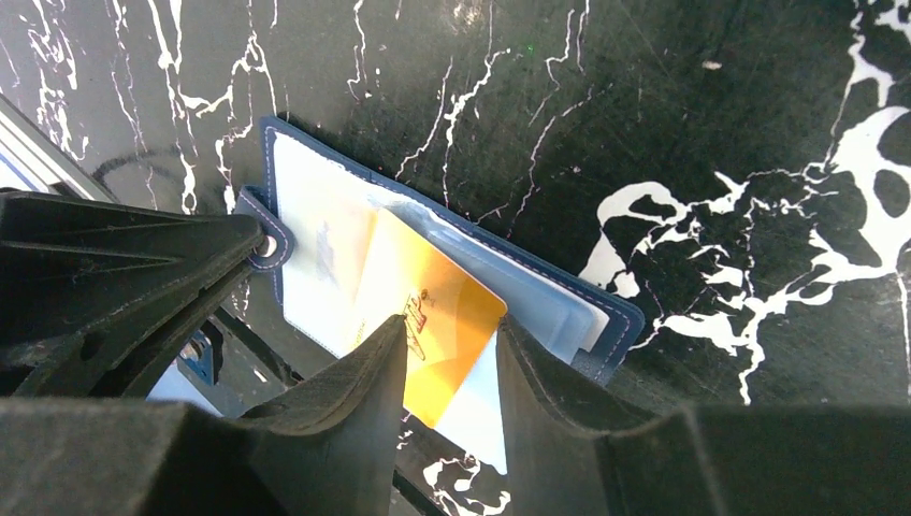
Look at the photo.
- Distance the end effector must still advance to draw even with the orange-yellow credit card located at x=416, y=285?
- Roughly 0.7 inches.
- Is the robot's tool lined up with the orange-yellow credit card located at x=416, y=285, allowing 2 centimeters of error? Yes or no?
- Yes.
